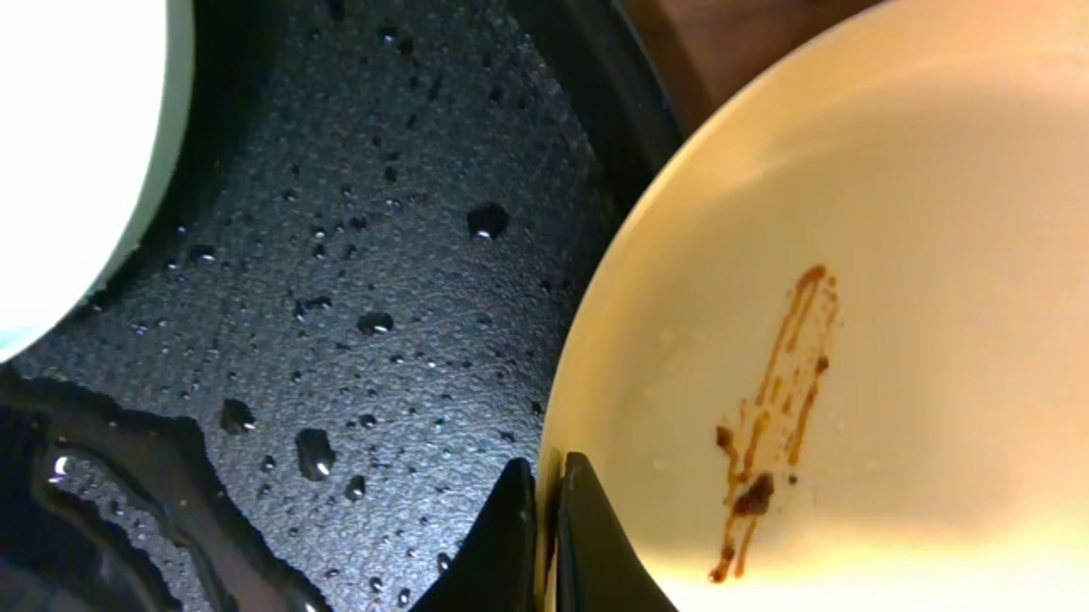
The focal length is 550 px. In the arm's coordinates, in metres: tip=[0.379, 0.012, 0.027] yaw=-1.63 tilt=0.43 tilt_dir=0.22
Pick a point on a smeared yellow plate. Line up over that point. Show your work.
Smeared yellow plate: at (851, 306)
Where the gripper would land: (557, 451)
Offset right in the picture ~ 0.062 m
Offset up in the picture ~ 0.034 m
Picture right, in the arm's axes = (cos(yaw), sin(yaw)) = (cos(-1.63), sin(-1.63)) = (-0.059, -0.998)
Picture up, in the arm's axes = (-sin(yaw), cos(yaw)) = (0.998, -0.059)
Move = offset right * picture right + offset up * picture up = 0.062 * (-0.059, -0.998) + 0.034 * (0.998, -0.059) = (0.030, -0.064) m
New position = tip + move = (0.379, 0.012) + (0.030, -0.064) = (0.409, -0.052) m
Distance to move = sqrt(0.030**2 + (-0.064)**2) = 0.071 m
Lined up before moving (within 0.02 m)? 0.071 >= 0.02, so no
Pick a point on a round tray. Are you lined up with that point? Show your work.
Round tray: at (341, 255)
Where the gripper would land: (557, 451)
Offset right in the picture ~ -0.053 m
Offset up in the picture ~ 0.046 m
Picture right, in the arm's axes = (cos(yaw), sin(yaw)) = (cos(-1.63), sin(-1.63)) = (-0.059, -0.998)
Picture up, in the arm's axes = (-sin(yaw), cos(yaw)) = (0.998, -0.059)
Move = offset right * picture right + offset up * picture up = -0.053 * (-0.059, -0.998) + 0.046 * (0.998, -0.059) = (0.049, 0.050) m
New position = tip + move = (0.379, 0.012) + (0.049, 0.050) = (0.428, 0.062) m
Distance to move = sqrt(0.049**2 + 0.050**2) = 0.070 m
Lined up (within 0.02 m)? 0.070 >= 0.02, so no
